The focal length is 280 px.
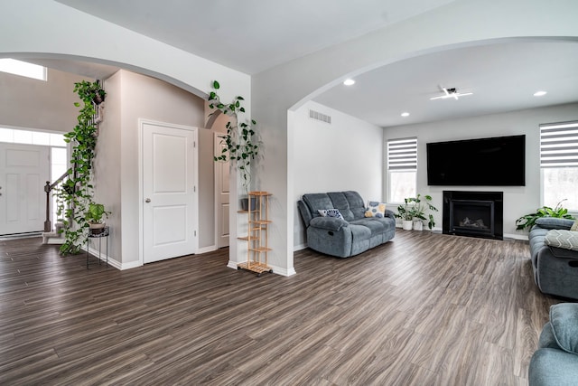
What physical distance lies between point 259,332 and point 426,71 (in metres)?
3.84

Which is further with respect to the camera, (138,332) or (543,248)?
(543,248)

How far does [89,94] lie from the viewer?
4.25m

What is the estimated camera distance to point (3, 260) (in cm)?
419

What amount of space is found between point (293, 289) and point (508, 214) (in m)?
5.54

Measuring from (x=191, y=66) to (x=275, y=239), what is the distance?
7.78ft

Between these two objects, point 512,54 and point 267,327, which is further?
point 512,54

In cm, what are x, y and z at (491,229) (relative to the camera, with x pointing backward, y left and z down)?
(-618, -442, 79)

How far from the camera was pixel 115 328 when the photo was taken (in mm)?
2305

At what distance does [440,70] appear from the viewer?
386cm

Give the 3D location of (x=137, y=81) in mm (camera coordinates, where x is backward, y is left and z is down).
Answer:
(-3939, 2105, -1546)

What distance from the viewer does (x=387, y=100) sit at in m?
5.25

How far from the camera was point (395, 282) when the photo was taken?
3.42 metres

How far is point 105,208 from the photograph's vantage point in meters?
4.21

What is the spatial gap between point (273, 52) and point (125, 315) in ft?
10.3

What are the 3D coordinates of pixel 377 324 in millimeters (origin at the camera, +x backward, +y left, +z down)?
(-2398, -746, 1117)

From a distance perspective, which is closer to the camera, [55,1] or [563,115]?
[55,1]

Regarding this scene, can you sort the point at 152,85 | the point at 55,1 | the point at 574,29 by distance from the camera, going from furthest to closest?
the point at 152,85 → the point at 55,1 → the point at 574,29

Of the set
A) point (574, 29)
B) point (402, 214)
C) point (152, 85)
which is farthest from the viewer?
point (402, 214)

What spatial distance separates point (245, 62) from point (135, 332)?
3136 millimetres

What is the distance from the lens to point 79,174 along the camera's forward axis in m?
4.90

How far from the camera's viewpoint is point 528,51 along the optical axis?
332 cm

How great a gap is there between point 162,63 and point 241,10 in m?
1.15
